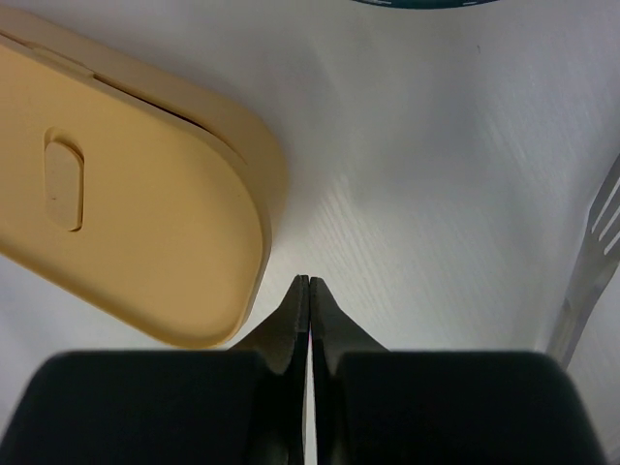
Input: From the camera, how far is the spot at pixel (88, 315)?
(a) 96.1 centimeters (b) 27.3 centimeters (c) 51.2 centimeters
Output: (b) 27.3 centimeters
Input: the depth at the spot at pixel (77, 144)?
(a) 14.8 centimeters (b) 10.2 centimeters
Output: (a) 14.8 centimeters
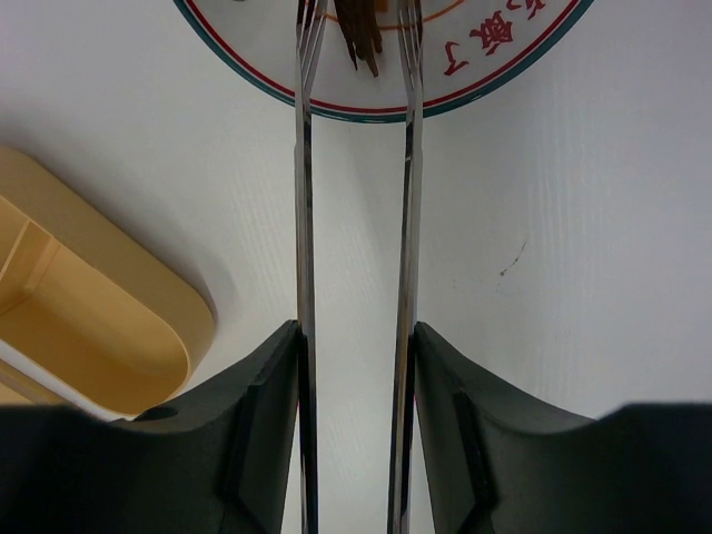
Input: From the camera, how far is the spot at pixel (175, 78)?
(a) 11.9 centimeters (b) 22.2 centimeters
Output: (b) 22.2 centimeters
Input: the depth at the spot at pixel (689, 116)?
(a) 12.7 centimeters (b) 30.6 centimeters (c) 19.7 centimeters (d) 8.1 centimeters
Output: (c) 19.7 centimeters
